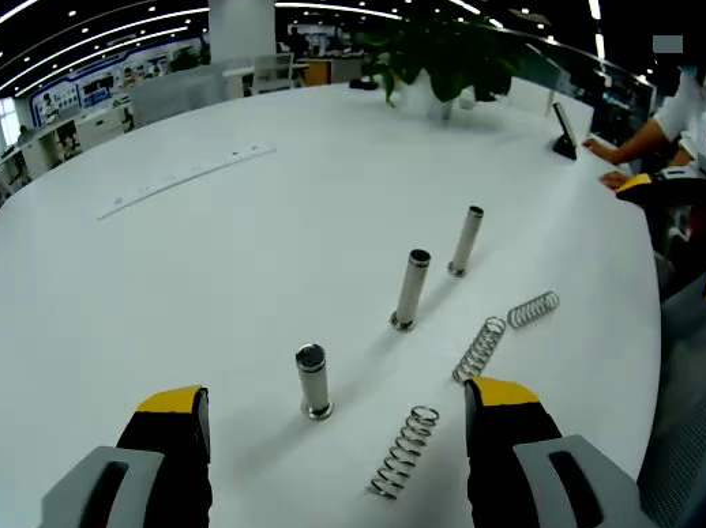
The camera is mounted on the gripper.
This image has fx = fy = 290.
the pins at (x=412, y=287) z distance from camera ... 0.161 meters.
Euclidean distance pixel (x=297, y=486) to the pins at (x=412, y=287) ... 0.125 meters.
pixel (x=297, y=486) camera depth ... 0.110 meters.
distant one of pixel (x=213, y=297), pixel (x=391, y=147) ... Pixel (x=391, y=147).
